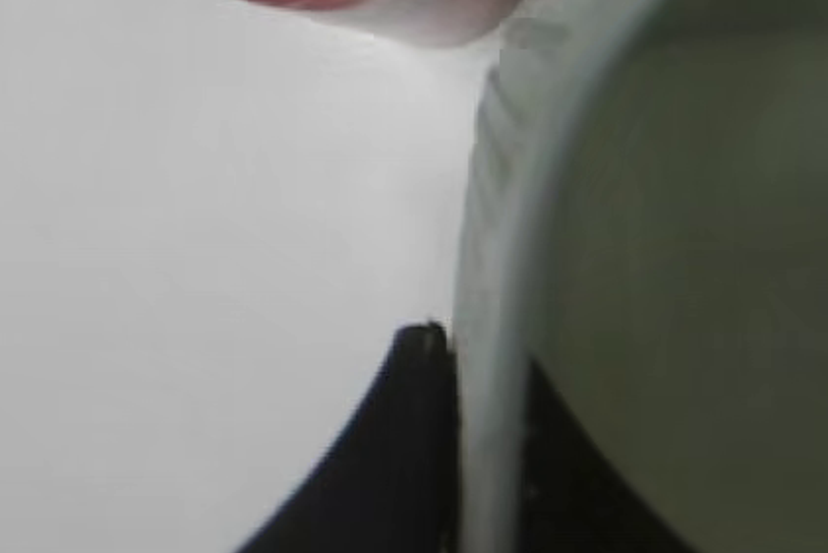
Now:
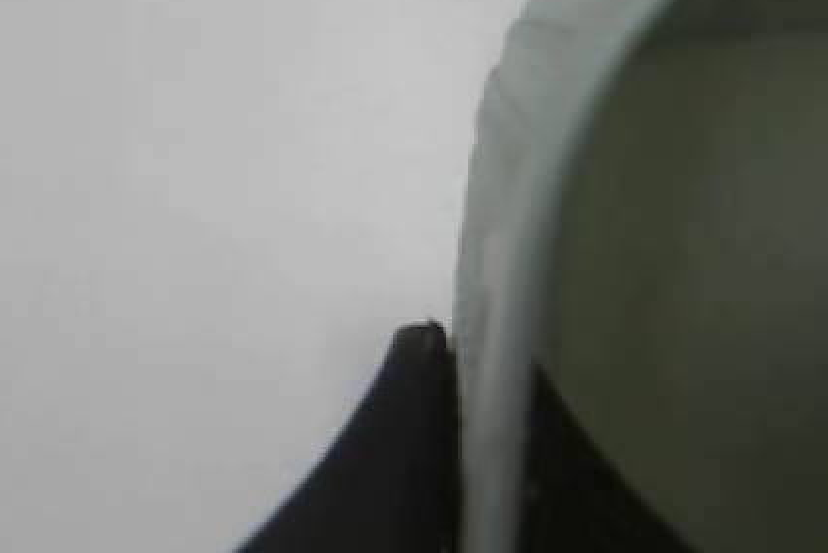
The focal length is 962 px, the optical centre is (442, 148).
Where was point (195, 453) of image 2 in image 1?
out of view
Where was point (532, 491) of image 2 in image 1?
on the gripper
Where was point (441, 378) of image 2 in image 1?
on the gripper
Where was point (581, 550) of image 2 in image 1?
on the gripper
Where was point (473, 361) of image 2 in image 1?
on the gripper
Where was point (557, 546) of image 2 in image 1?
on the gripper
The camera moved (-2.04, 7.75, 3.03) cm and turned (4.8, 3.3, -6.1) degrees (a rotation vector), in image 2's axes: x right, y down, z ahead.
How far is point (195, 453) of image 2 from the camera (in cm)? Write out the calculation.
In image 1: out of view, so can't triangulate
Depth by eye ≈ 24.9 cm
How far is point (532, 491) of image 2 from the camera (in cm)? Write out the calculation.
In image 1: it moves with the camera, so can't triangulate
Depth by eye ≈ 8.2 cm
